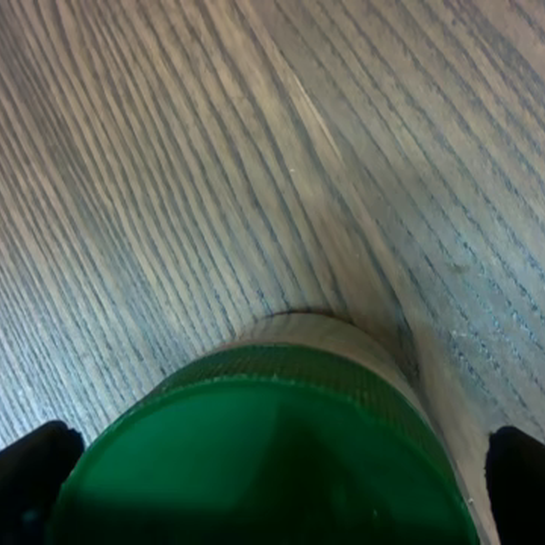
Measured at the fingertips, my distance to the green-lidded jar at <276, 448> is 0.027 m.
